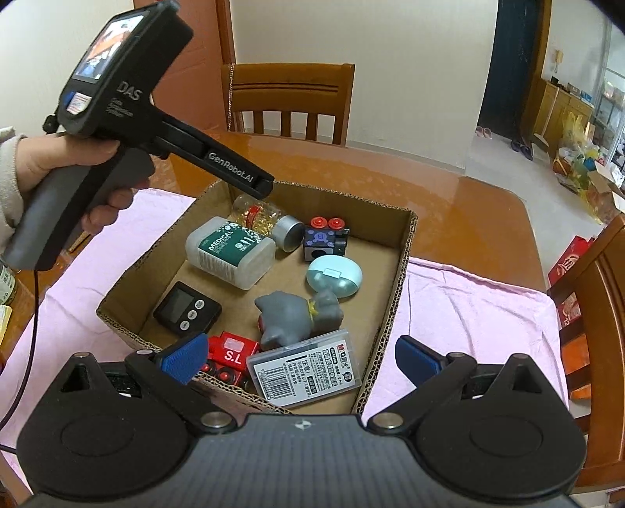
Is it the spot at pixel [184, 150] or the spot at pixel [504, 273] that's farther from the camera? Reply in plain English.
=> Given the spot at pixel [184, 150] and the spot at pixel [504, 273], the farther one from the lens is the spot at pixel [504, 273].
I'm trying to tell which is farther from the camera, the spot at pixel [308, 19] or the spot at pixel [311, 393]. Reply in plain English.
=> In this photo, of the spot at pixel [308, 19] and the spot at pixel [311, 393], the more distant one is the spot at pixel [308, 19].
closer one? the spot at pixel [378, 273] / the spot at pixel [255, 37]
Reply in plain English.
=> Of the spot at pixel [378, 273] and the spot at pixel [255, 37], the lower depth value goes to the spot at pixel [378, 273].
the spot at pixel [295, 85] further than 100cm from cam
=> No.
Estimate how far the spot at pixel [378, 273] lies from the spot at pixel [504, 273] in the physical scene. Reply in plain English.
=> The distance separating the spot at pixel [504, 273] and the spot at pixel [378, 273] is roughly 19.4cm.
Calculate the distance from the spot at pixel [311, 393] to the spot at pixel [184, 150]. Reply in plain English.
=> The distance separating the spot at pixel [311, 393] and the spot at pixel [184, 150] is roughly 20.5cm.
